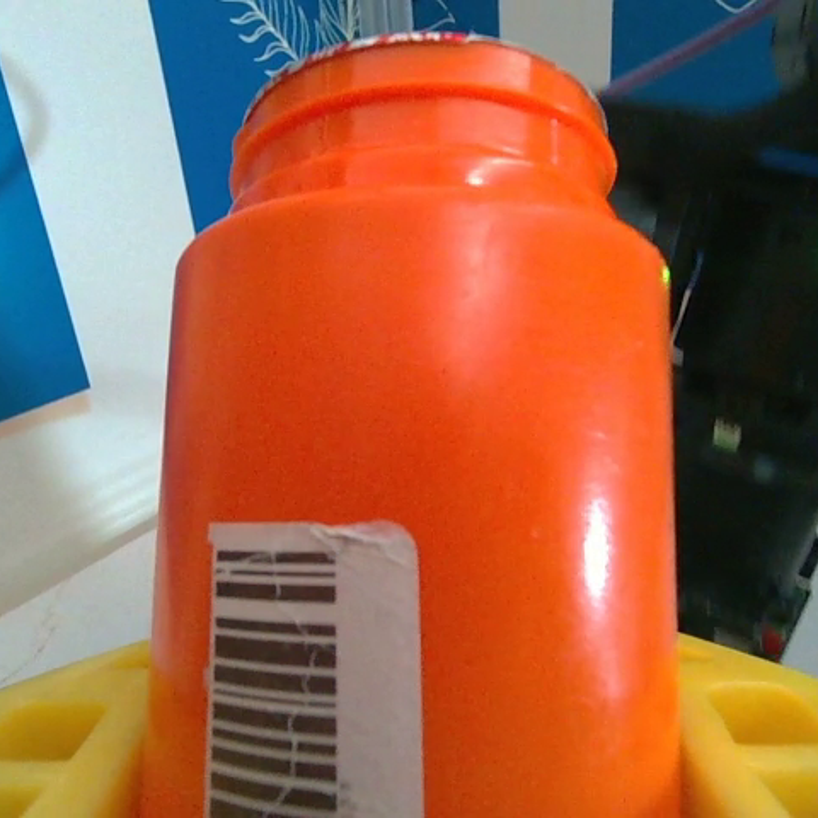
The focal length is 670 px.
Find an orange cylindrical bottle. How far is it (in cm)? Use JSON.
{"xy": [421, 357], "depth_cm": 5.2}
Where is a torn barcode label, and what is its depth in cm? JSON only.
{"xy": [316, 725], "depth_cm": 5.1}
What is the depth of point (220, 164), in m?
0.583
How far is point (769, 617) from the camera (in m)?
0.187
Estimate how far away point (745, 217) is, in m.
0.176
